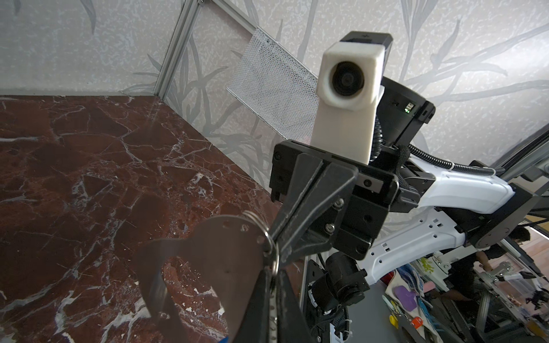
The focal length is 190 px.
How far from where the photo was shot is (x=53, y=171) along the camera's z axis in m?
0.325

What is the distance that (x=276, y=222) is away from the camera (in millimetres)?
109

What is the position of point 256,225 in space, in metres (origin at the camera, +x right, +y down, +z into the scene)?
(-0.009, 0.027, 0.102)

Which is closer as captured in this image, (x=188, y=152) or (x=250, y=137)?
(x=188, y=152)

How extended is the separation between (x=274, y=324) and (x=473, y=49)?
2.510ft

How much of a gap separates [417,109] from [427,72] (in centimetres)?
50.1

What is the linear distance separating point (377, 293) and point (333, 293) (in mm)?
356

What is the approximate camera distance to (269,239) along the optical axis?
0.323 feet

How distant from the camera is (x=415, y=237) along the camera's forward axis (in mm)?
381

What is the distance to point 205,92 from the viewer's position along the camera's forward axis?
2.337ft

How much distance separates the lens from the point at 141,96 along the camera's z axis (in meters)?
0.629

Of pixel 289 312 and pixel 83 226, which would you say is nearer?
pixel 289 312

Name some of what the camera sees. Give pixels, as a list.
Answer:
- keyring [276, 258]

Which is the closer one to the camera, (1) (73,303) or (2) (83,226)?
(1) (73,303)

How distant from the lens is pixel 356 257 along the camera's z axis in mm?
155

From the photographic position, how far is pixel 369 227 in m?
0.155

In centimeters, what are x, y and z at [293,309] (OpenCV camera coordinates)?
(0.7, 4.5, 6.7)

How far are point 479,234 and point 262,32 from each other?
2.153ft
